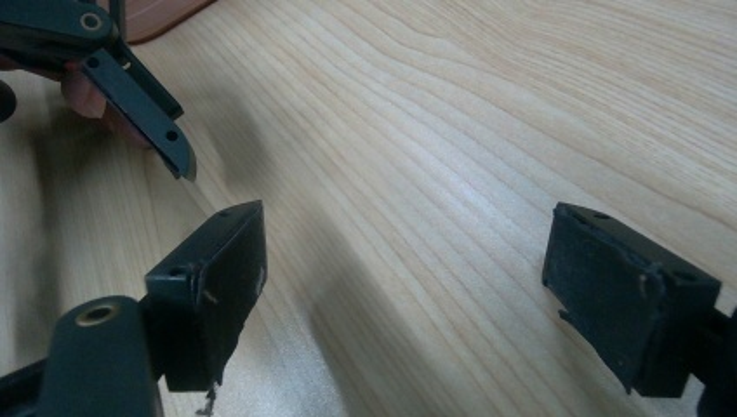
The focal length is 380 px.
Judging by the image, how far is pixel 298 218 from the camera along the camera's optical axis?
132 millimetres

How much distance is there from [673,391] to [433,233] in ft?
0.217

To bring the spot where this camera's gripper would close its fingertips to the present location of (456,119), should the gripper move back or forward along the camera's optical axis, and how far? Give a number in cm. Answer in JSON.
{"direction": "forward", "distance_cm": 2.5}

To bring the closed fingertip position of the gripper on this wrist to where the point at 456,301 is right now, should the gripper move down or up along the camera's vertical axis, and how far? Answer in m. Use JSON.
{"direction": "down", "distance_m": 0.018}

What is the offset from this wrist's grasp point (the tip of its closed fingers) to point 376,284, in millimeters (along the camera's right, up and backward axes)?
(-6, -14, -1)

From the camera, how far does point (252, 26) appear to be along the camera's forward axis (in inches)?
7.89

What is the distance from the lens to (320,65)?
171 mm

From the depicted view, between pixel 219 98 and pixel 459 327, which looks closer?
pixel 459 327

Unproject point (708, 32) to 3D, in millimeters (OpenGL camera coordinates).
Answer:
(118, 61, -130)

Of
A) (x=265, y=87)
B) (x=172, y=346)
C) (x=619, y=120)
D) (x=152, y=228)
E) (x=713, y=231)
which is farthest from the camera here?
(x=265, y=87)

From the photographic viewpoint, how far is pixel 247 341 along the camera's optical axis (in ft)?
0.376

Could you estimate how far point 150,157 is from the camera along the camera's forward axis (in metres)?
0.166

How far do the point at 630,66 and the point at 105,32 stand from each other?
16.7 centimetres

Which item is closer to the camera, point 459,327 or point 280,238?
point 459,327

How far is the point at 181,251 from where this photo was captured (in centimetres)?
6.7

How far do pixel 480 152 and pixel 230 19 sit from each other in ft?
0.541

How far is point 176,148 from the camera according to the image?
0.107m

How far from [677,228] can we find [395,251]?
0.253 ft

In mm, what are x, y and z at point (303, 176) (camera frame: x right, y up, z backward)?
(-24, 12, -141)

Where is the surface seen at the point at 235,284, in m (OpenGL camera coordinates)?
(-0.026, -0.015, -0.074)

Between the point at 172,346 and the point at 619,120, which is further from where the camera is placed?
the point at 619,120

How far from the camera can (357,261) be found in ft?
0.390

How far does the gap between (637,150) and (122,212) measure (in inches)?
7.41

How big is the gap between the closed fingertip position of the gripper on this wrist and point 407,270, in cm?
1.1

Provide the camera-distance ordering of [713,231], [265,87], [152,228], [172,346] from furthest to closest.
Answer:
1. [265,87]
2. [152,228]
3. [713,231]
4. [172,346]

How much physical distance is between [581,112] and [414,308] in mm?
86

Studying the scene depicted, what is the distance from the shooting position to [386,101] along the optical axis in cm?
15.0
